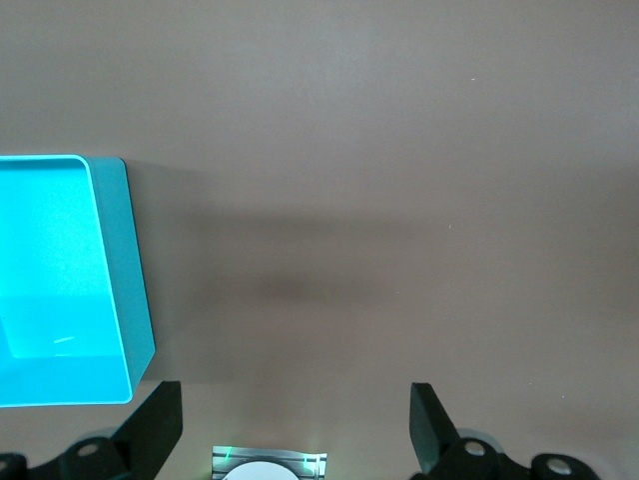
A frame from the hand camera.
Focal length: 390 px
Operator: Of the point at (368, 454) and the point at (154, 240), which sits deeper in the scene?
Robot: the point at (368, 454)
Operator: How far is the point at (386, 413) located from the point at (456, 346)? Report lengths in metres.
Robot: 0.163 m
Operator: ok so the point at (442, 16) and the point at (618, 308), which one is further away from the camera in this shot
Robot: the point at (618, 308)
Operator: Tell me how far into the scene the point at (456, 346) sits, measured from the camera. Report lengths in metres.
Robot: 0.605 m
